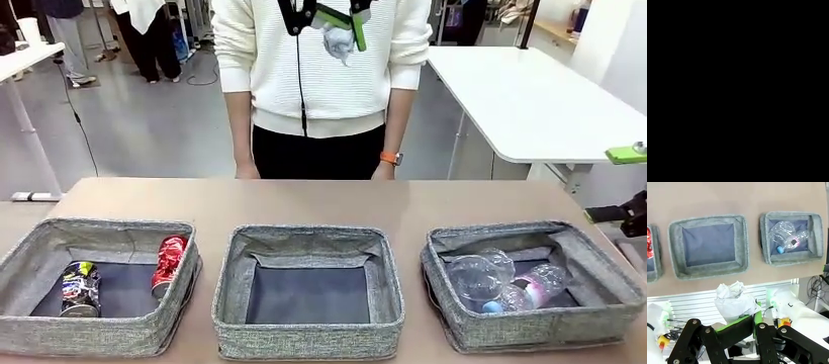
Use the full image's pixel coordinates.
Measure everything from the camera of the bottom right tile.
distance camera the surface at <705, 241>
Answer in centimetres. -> 53.5 centimetres
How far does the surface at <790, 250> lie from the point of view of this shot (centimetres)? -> 60.8 centimetres
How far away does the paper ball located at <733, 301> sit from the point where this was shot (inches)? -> 5.0 inches
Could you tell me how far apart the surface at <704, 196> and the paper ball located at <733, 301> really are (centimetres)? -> 50.5 centimetres
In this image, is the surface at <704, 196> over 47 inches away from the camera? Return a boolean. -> false
